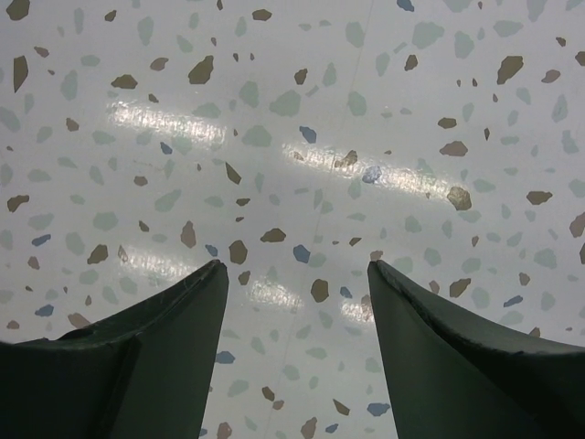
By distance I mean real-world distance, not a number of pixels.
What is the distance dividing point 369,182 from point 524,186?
12.1 centimetres

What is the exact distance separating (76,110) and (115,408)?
274mm

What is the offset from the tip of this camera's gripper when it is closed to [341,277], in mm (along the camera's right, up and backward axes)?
(34, -24, -135)

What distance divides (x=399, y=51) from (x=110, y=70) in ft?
0.710

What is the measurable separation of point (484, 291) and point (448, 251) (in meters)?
0.045

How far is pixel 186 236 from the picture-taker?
11.04 inches

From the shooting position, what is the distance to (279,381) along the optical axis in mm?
295

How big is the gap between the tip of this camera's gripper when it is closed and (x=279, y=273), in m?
0.137

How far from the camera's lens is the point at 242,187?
0.906 ft

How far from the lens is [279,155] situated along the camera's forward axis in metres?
0.273

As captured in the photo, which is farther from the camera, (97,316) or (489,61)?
(97,316)

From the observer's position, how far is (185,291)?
0.106 metres

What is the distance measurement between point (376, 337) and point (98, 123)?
273 millimetres

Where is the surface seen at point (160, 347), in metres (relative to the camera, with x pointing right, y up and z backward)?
(-0.032, -0.028, -0.081)

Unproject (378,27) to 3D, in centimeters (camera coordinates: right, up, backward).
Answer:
(5.8, 14.5, -26.3)

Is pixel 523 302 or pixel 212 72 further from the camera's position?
pixel 523 302

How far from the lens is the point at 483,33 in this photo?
10.36 inches

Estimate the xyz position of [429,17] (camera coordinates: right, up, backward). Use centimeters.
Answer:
(9.5, 15.2, -26.2)

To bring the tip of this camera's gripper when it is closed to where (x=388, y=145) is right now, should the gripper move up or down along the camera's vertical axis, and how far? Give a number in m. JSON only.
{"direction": "up", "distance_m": 0.078}

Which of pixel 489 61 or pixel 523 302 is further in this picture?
pixel 523 302

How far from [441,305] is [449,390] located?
2.8 centimetres

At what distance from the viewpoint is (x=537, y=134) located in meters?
0.272

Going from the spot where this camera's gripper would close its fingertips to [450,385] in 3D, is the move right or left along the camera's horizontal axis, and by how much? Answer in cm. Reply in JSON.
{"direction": "right", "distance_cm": 3.1}

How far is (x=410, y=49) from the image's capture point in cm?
26.5

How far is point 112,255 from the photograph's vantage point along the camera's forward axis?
282mm
